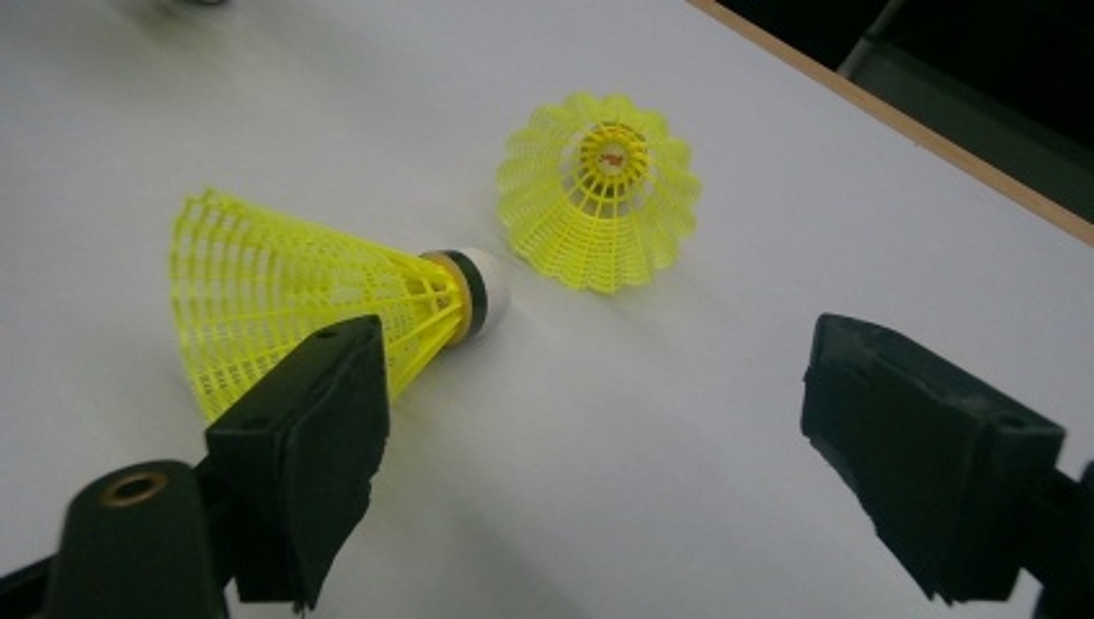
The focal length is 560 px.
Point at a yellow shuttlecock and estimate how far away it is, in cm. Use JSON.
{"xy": [597, 186], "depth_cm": 22.4}
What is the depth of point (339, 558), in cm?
12.4
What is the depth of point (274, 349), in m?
0.125
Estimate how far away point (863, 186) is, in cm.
30.0
